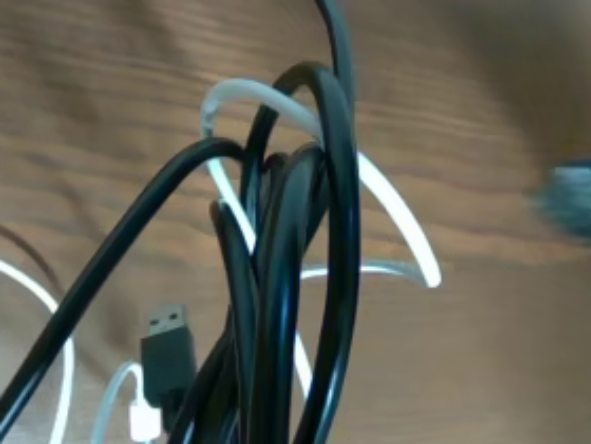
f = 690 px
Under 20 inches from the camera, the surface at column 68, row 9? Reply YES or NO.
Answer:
YES
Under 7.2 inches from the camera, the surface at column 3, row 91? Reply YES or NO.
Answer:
NO
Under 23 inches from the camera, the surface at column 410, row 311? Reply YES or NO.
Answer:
YES
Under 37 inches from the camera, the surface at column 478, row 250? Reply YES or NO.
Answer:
YES
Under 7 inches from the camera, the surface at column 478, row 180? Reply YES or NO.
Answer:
NO
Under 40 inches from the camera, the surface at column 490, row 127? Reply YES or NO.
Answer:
YES
